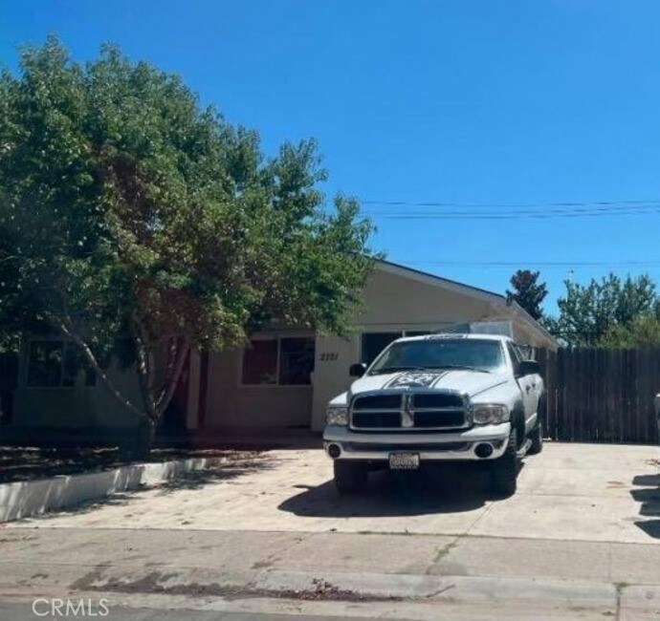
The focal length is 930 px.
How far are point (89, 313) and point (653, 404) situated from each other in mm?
10438

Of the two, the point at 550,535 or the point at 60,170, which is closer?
the point at 550,535

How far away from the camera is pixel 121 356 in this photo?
17266 mm

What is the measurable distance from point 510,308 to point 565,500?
29.1ft

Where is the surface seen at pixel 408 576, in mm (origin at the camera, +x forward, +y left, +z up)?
(7660, -652, -2202)

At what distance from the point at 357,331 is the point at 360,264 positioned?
1436 millimetres

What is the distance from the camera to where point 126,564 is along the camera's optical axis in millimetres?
8656

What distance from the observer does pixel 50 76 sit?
12594mm

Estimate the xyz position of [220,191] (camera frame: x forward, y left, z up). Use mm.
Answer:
(13461, 1591, 1730)

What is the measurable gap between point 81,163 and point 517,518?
698cm

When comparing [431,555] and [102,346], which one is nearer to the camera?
[431,555]

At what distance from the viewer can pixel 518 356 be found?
1331cm

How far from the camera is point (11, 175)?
1212cm

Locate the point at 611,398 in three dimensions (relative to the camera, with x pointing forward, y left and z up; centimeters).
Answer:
(1784, -542, -170)

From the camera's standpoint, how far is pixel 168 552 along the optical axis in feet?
29.7

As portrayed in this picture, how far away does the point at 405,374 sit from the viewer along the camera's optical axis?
37.8 ft

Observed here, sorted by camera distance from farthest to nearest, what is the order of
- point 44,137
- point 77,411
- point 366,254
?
point 77,411 → point 366,254 → point 44,137

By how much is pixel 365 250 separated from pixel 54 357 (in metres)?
10.1

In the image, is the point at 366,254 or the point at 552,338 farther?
the point at 552,338

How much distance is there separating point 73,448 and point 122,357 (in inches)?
106

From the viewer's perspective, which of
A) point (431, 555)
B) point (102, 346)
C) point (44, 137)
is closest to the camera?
point (431, 555)

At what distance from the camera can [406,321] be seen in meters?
20.0

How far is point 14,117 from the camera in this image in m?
12.4
